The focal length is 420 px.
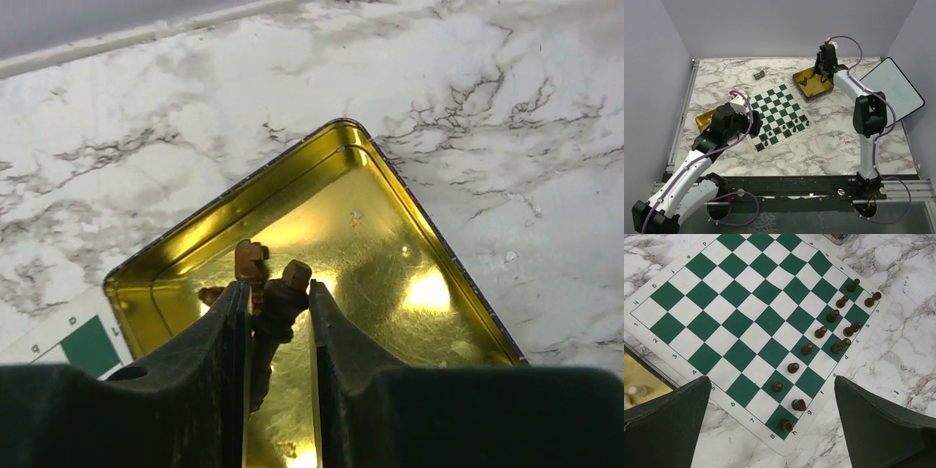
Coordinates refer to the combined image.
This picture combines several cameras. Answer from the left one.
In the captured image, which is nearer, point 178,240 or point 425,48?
point 178,240

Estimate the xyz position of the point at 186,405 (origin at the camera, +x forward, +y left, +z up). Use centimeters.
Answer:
(6.2, 1.9, -2.6)

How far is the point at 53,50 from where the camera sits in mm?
318

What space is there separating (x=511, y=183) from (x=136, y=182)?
24.3 cm

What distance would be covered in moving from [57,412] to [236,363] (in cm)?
7.6

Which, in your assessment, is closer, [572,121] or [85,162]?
[572,121]

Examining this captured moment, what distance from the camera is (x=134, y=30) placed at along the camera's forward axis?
1.007 ft

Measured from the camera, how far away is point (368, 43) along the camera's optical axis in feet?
0.891

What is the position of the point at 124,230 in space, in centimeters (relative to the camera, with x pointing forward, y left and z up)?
(29.1, 13.1, 0.2)

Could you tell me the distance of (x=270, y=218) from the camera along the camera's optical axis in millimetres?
268

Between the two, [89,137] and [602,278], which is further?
[89,137]

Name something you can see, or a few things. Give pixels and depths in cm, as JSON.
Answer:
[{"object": "tin", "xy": [426, 292], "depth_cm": 24.6}]

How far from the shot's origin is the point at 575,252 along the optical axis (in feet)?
0.783

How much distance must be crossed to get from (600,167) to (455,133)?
8.0 cm

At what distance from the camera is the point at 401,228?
252 millimetres

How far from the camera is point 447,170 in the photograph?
0.837 ft

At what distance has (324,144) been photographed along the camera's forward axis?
237 millimetres

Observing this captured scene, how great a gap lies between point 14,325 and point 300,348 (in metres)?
0.217
